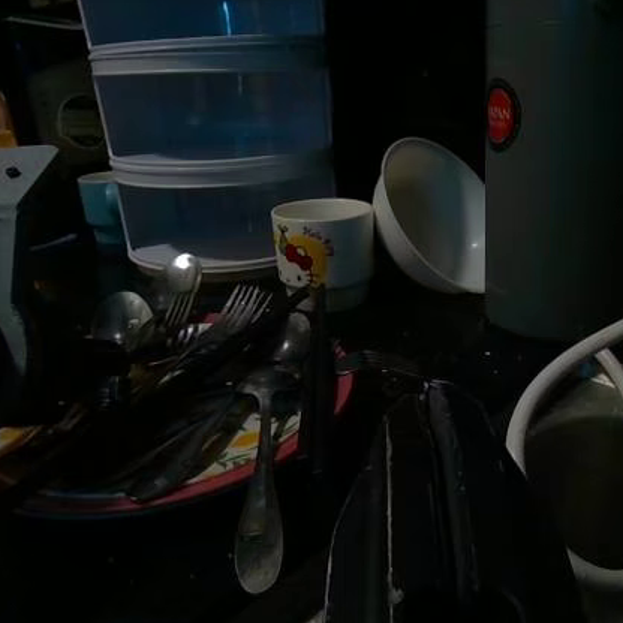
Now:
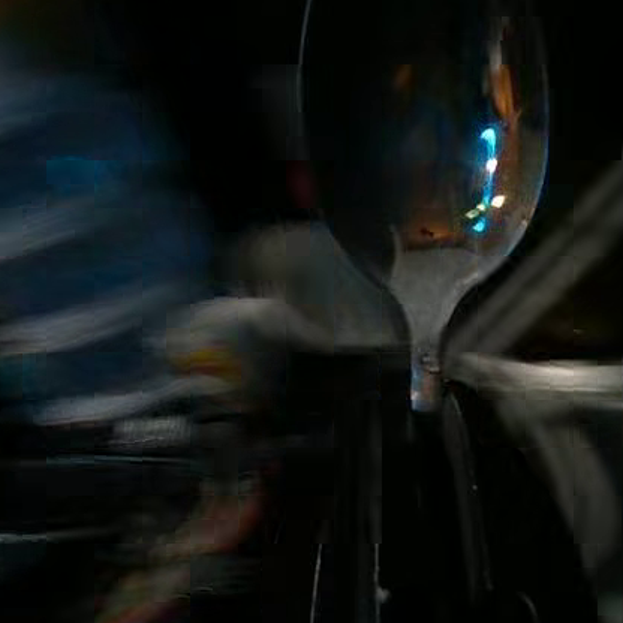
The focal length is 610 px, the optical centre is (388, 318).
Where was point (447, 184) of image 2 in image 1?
moved
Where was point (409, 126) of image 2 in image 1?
moved
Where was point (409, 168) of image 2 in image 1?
moved
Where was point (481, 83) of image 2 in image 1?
moved
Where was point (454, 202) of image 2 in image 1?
moved
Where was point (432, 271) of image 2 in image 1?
moved
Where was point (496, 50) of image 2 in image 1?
moved
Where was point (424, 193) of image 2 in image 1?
moved
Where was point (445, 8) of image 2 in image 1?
moved
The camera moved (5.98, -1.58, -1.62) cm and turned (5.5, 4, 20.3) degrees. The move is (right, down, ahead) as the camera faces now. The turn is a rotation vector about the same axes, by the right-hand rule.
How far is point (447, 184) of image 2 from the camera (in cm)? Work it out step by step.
In image 1: it moved, so can't triangulate
Estimated depth ~ 11.6 cm
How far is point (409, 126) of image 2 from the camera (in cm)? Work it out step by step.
In image 1: it moved, so can't triangulate
Estimated depth ~ 11.5 cm
